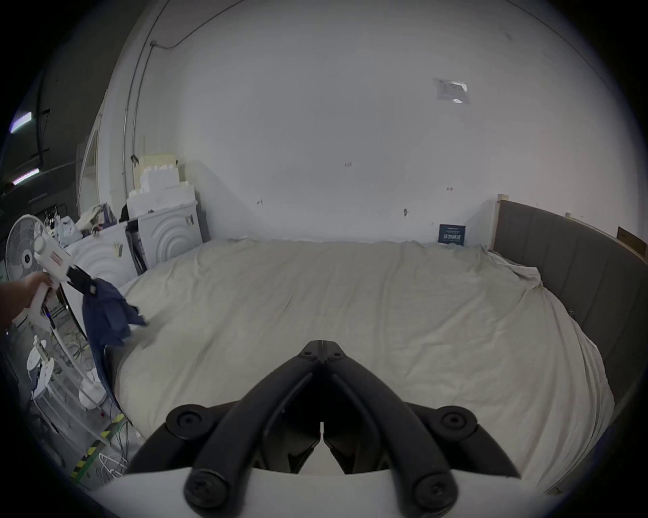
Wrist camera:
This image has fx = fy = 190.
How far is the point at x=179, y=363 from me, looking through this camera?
~33 centimeters
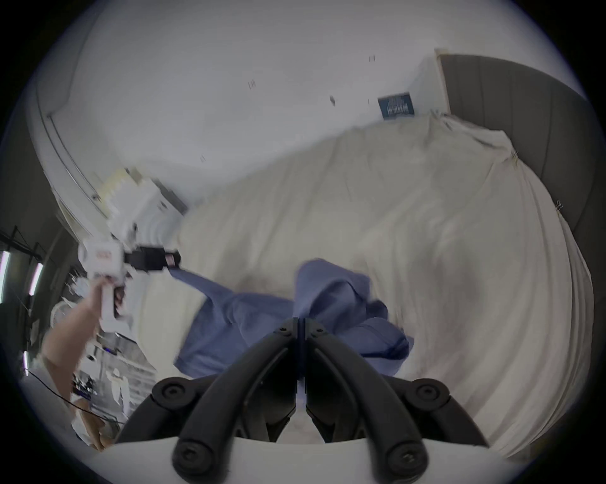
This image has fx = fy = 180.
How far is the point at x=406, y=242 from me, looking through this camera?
~30 centimeters
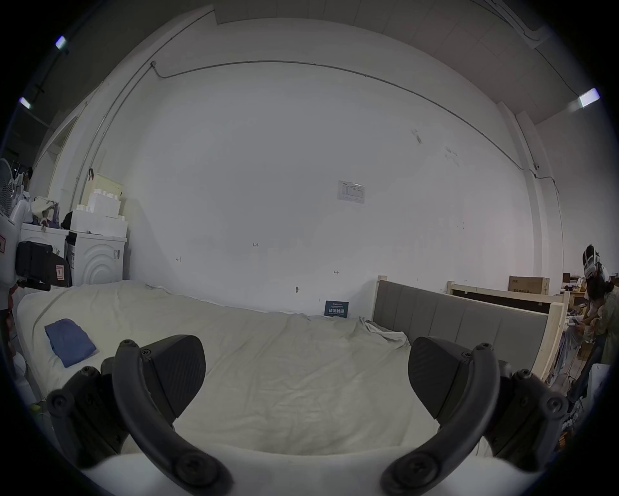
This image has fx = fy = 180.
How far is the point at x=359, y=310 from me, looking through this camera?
~133 centimeters
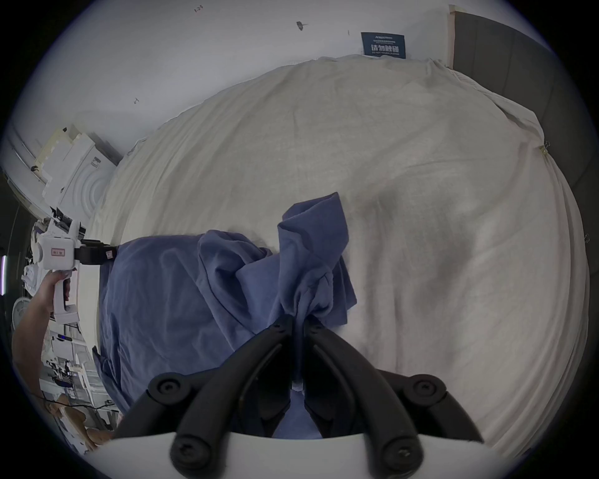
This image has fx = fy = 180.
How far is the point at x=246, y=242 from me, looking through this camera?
~16 centimeters
